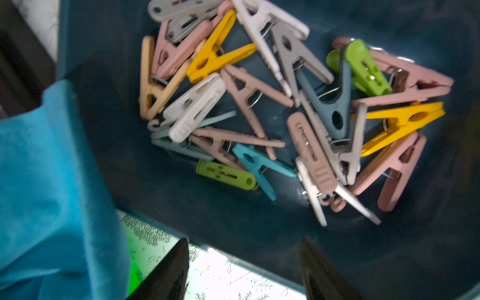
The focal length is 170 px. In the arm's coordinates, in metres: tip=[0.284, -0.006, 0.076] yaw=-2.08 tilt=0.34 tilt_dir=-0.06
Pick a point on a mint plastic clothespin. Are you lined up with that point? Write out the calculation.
Mint plastic clothespin: at (252, 158)
Spot straight below the gripper: (252, 204)
Error right in the image ~ -0.001 m
Error up in the image ~ 0.036 m
Image right, in the arm's axes = (cos(yaw), sin(yaw)) = (cos(-2.08), sin(-2.08)) = (-0.487, -0.873)
Image up, in the arm's axes = (-sin(yaw), cos(yaw)) = (0.873, -0.487)
Move = error right * image right + error up * image up = -0.001 * (-0.487, -0.873) + 0.036 * (0.873, -0.487) = (0.032, -0.017) m
Target = tip + move = (0.284, -0.006) + (0.032, -0.017) = (0.316, -0.023) m
Length of the move = sqrt(0.032**2 + (-0.017)**2) = 0.036 m
Lined up (within 0.02 m)? 0.036 >= 0.02, so no
